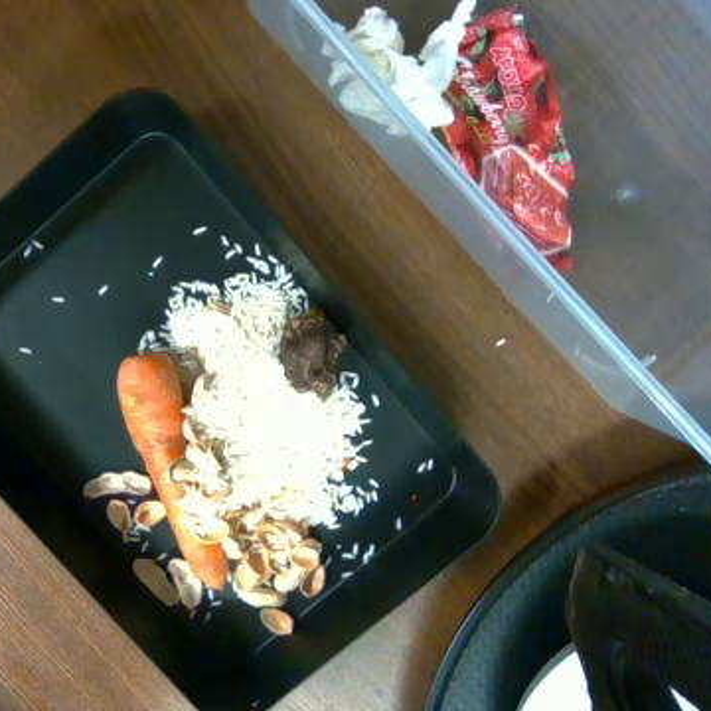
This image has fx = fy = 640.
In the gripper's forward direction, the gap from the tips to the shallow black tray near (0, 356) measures 232mm.
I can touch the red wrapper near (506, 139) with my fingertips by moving 120mm to the right, 30mm up and 261mm forward.
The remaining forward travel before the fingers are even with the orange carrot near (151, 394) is 198mm.
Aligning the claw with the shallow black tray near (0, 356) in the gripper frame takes 138mm to the left and 75mm down.
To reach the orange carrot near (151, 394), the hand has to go left.
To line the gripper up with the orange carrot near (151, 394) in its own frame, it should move 54mm to the left and 79mm down.
